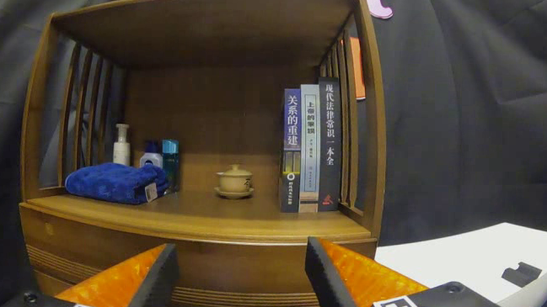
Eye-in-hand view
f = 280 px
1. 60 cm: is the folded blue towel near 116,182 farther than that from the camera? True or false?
false
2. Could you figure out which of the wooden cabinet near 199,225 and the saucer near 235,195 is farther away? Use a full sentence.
Between the wooden cabinet near 199,225 and the saucer near 235,195, the one lying at greater depth is the saucer.
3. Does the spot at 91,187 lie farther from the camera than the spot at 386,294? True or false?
true
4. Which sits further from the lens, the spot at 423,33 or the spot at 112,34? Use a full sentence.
Between the spot at 423,33 and the spot at 112,34, the one that lies farther from the camera is the spot at 423,33.
